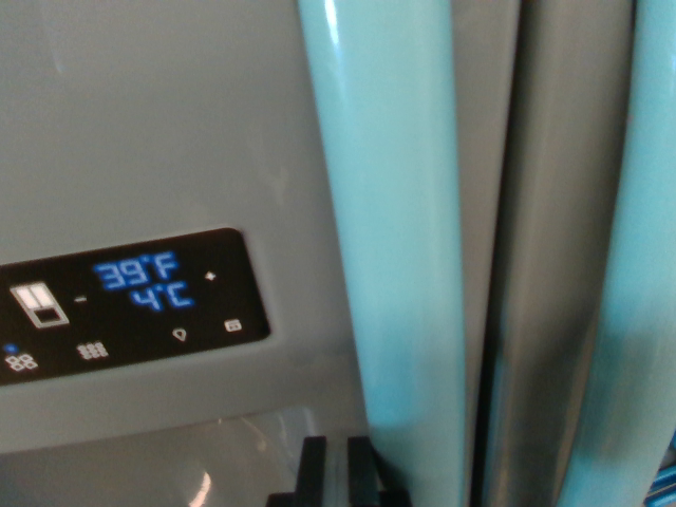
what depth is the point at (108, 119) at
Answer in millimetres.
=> around 132 mm
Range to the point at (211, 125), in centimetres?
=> around 13.2 cm
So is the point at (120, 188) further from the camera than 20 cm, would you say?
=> no
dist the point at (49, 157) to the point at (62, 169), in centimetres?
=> around 0.3 cm
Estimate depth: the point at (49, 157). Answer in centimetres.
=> around 13.6 cm
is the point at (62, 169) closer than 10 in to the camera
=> yes
